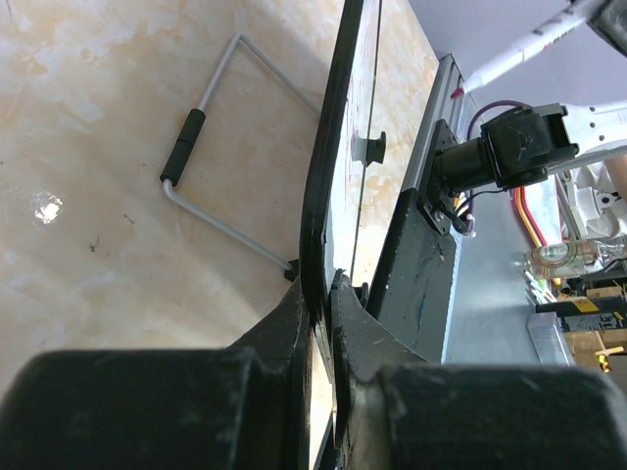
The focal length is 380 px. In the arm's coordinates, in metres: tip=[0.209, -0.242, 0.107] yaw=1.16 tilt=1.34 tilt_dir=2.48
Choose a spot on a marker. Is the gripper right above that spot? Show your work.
Marker: at (543, 34)
Spot straight below the gripper: (194, 313)
Gap right in the picture ≈ 0.054 m
Gap up in the picture ≈ 0.109 m
Picture right, in the arm's axes = (cos(yaw), sin(yaw)) = (cos(1.16), sin(1.16)) = (0.399, 0.917)
Picture up, in the arm's axes = (-sin(yaw), cos(yaw)) = (-0.917, 0.399)
Move = gap right × picture right + gap up × picture up = 0.054 × (0.399, 0.917) + 0.109 × (-0.917, 0.399) = (-0.078, 0.093) m
New position = tip + move = (0.209, -0.242) + (-0.078, 0.093) = (0.131, -0.149) m
Distance to move = √((-0.078)² + 0.093²) = 0.121 m
Lined up (within 0.02 m)? 0.121 ≥ 0.02, so no
